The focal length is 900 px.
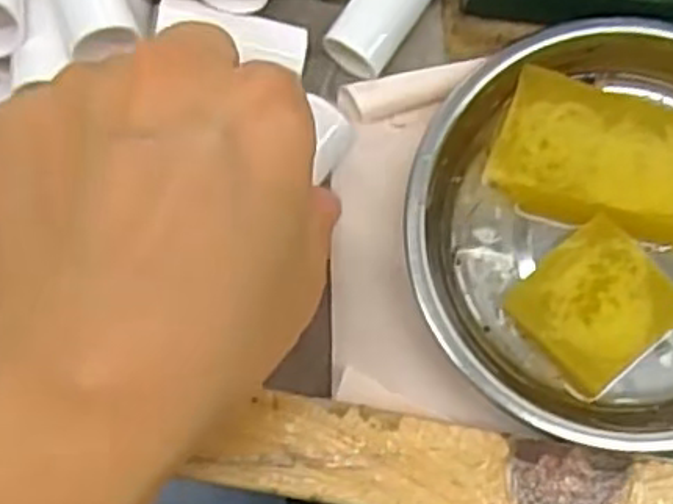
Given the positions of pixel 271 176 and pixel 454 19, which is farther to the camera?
pixel 454 19

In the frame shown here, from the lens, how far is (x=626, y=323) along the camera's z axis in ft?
0.872

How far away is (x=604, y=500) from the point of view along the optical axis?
9.72 inches

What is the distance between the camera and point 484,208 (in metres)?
0.289

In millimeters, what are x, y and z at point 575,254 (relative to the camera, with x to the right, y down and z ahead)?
(73, 1, 273)

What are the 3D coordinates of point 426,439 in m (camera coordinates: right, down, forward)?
(0.026, 0.054, 0.254)

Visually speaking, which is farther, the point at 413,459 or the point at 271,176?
the point at 413,459

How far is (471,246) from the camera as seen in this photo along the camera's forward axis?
285 mm

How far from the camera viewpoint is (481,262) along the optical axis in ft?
0.933

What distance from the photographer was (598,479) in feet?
0.816

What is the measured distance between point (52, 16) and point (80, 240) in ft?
0.372

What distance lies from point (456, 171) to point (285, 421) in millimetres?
97

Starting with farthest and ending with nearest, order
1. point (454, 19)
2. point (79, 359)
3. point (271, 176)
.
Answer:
point (454, 19) > point (271, 176) > point (79, 359)

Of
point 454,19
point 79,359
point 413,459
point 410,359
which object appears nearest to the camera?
point 79,359

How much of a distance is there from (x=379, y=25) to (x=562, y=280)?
0.321ft

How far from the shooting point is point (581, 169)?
27.6 cm

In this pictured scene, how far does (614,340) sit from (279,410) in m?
0.102

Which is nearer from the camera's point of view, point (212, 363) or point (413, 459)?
point (212, 363)

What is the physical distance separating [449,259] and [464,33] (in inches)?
3.10

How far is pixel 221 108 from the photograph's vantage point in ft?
0.659

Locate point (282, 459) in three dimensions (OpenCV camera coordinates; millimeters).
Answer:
(-15, 59, 253)

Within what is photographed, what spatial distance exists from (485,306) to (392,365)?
0.035 m

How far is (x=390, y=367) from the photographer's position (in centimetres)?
27.8
